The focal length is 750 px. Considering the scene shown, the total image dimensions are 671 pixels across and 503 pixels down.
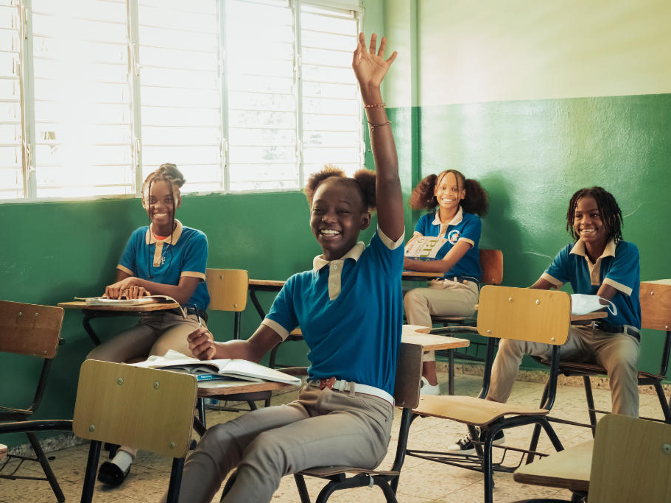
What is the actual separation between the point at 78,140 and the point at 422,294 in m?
2.26

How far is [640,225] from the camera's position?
4.83 meters

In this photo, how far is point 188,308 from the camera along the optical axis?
3.97m

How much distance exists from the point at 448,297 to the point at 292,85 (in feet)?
5.93

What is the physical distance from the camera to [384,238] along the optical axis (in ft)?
6.94

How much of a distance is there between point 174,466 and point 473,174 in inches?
169

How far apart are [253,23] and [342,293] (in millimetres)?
3273

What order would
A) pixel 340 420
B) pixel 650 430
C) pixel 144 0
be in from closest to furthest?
pixel 650 430, pixel 340 420, pixel 144 0

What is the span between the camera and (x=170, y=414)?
1.66 meters

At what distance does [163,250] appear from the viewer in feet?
13.0

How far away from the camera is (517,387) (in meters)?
5.12

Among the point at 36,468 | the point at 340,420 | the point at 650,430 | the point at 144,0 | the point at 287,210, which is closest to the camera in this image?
the point at 650,430

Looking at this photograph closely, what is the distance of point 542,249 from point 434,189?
890mm

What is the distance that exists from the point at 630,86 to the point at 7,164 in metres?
3.74

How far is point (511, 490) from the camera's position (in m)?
3.18

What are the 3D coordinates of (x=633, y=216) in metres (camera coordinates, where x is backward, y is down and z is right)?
(-4.86, -0.23, 1.94)

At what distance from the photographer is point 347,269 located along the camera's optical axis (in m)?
2.16

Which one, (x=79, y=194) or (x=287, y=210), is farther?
(x=287, y=210)

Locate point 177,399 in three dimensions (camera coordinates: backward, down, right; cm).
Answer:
(-166, 33, -35)

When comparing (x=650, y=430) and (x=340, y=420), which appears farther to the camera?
(x=340, y=420)

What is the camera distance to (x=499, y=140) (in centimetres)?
542

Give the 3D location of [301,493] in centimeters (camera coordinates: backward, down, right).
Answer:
(-225, 73, -10)

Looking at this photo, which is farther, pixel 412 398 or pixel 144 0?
pixel 144 0
